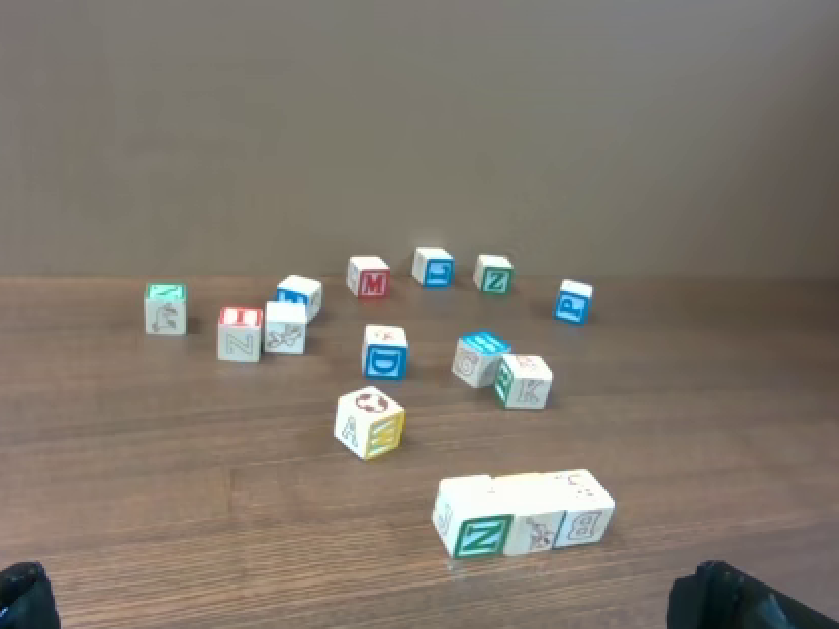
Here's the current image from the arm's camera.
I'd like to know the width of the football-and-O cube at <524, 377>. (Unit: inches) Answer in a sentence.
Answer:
It measures about 1.5 in.
